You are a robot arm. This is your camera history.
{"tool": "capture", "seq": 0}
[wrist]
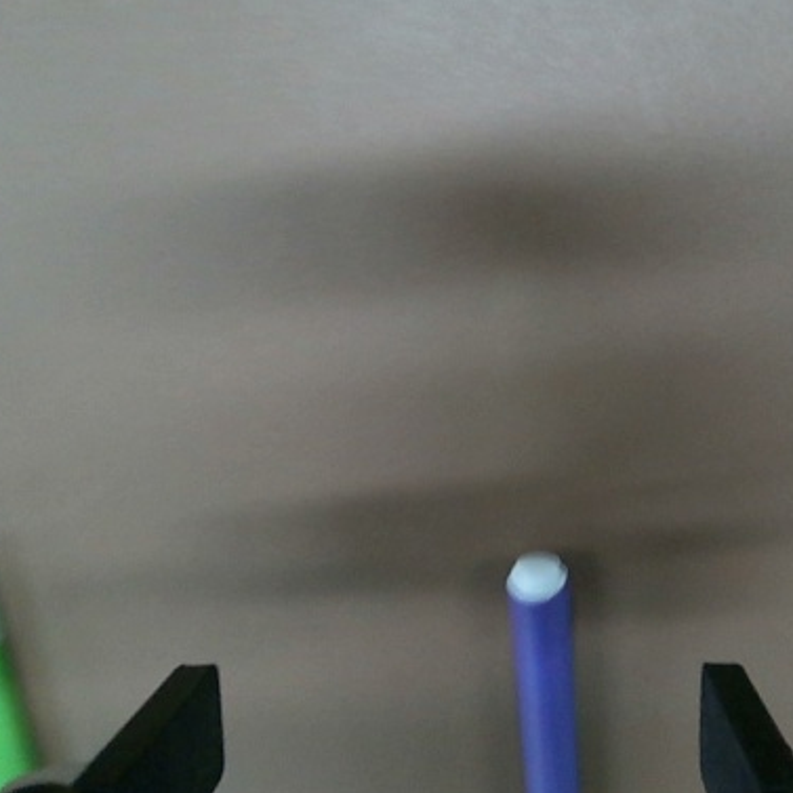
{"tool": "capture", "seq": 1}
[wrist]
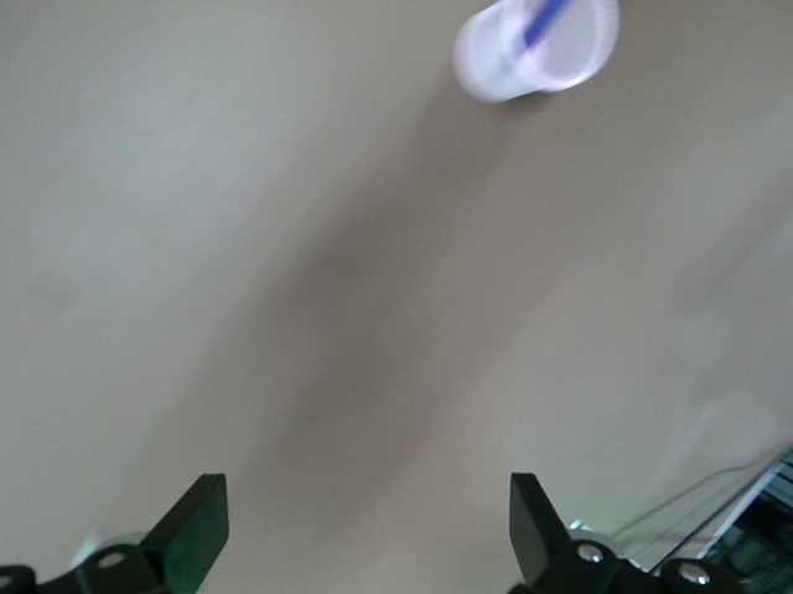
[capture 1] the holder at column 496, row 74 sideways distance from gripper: right 0.093 metres
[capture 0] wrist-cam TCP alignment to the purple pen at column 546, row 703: right 0.019 metres / down 0.028 metres
